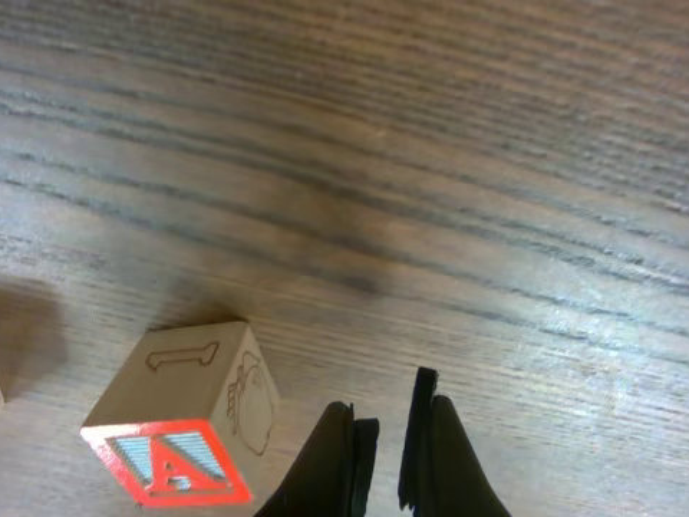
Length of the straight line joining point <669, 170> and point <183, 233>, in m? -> 0.10 m
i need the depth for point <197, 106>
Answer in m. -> 0.09 m
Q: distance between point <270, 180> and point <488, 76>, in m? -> 0.05 m
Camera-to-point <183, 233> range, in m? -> 0.11 m
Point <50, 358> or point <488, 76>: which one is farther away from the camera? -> point <50, 358>
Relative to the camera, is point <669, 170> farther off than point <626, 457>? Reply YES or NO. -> NO
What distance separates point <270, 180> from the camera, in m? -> 0.10 m
